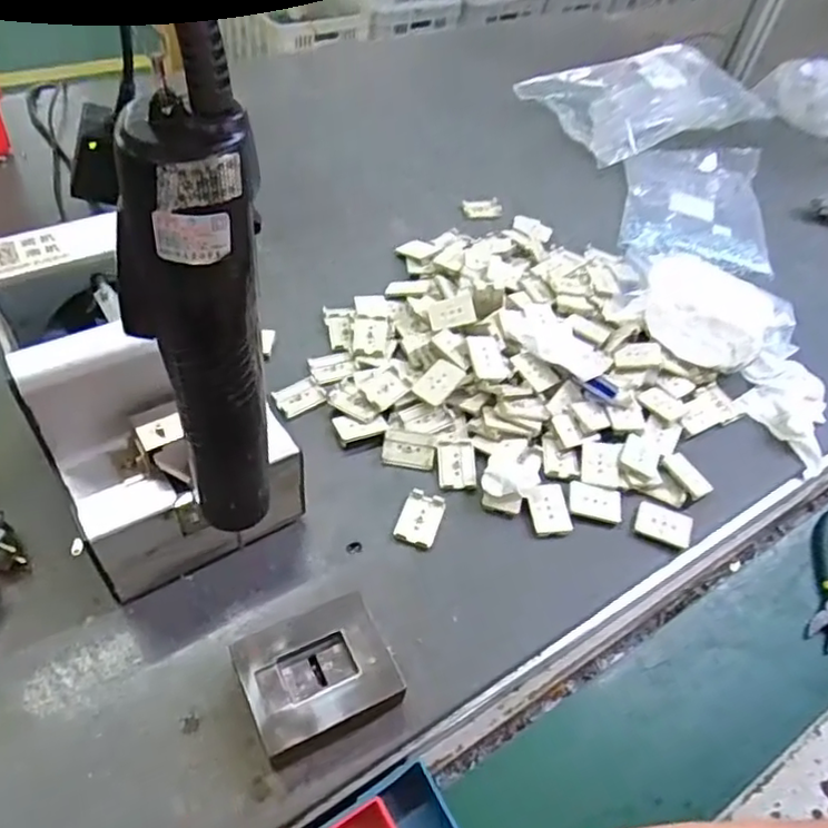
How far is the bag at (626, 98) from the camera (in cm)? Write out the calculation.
Opposite edges: (513, 88), (773, 114)
True size ≈ 32.1 cm
Apparent size = √((773 − 513)² + (114 − 88)²) = 261 px
Focal length ≈ 670 px
Depth = focal length × true size ÷ apparent size = 670 × 32.1 ÷ 261 = 82.4 cm
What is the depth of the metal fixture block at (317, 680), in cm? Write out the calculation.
Opposite edges: (250, 714), (386, 646)
True size ≈ 8.7 cm
Apparent size = √((386 − 250)² + (714 − 646)²) = 152 px
Depth = focal length × true size ÷ apparent size = 670 × 8.7 ÷ 152 = 38.3 cm
